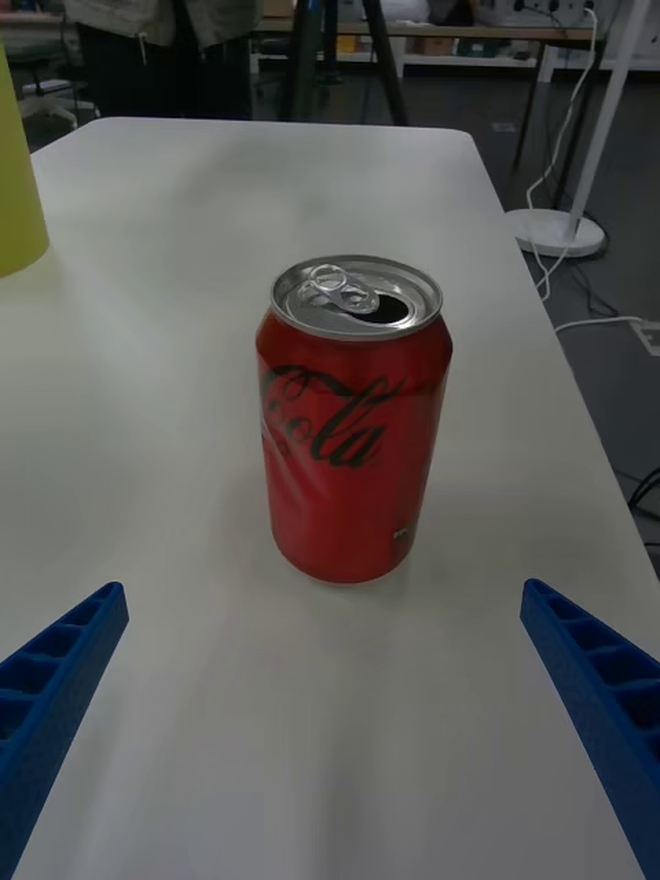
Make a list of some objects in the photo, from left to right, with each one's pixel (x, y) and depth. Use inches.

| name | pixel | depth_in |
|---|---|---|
| black tripod | [312, 18] | 52.2 |
| red soda can | [354, 352] | 6.2 |
| white stand | [553, 233] | 96.1 |

